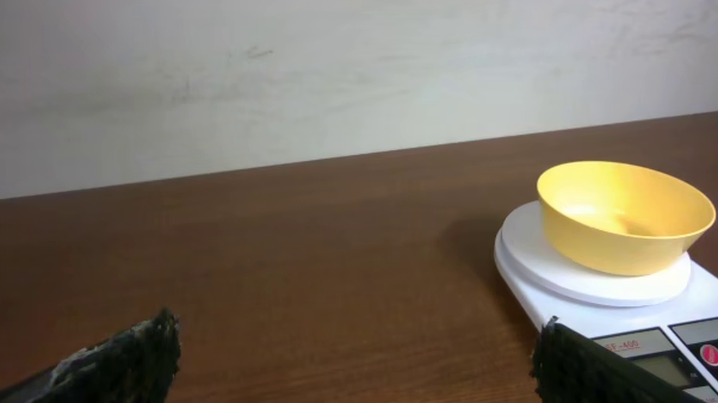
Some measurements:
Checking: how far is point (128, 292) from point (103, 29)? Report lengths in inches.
From point (128, 292) to point (103, 29) it is 14.0 in.
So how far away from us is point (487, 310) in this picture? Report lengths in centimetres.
Point (487, 310) lies at roughly 32.2 cm from the camera.
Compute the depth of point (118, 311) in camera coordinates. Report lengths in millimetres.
The depth of point (118, 311) is 357 mm.
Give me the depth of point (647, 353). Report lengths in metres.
From the lens, point (647, 353) is about 0.250 m away.
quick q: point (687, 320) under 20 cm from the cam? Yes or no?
No
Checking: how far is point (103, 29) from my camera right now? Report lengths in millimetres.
From the viewpoint of this photo, point (103, 29) is 505 mm away.
